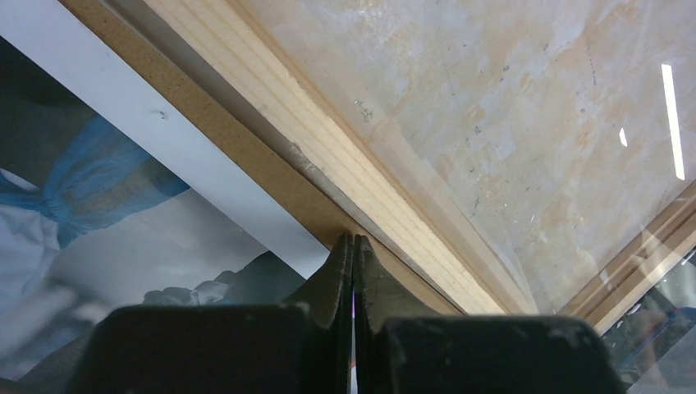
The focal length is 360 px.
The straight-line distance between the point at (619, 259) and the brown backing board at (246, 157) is twenty-eight centimetres.
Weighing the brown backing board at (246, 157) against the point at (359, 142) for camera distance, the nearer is the brown backing board at (246, 157).
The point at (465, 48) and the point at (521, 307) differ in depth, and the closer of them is the point at (465, 48).
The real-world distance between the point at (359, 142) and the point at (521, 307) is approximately seventeen centimetres.
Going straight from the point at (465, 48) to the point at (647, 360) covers fourteen centimetres.
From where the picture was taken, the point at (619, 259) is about twenty-six centimetres away.
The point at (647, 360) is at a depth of three centimetres.
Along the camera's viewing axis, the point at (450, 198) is seventeen centimetres out.
